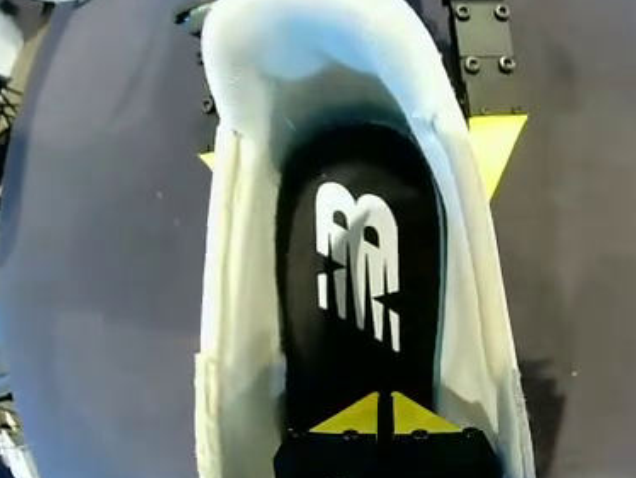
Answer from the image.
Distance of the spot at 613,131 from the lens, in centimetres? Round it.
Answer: 13 centimetres
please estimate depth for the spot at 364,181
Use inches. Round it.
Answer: 5 inches
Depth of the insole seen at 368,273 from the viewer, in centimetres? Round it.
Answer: 12 centimetres
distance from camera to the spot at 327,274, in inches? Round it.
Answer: 5 inches
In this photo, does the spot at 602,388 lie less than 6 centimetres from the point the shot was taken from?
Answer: no
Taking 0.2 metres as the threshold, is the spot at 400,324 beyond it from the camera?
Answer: no
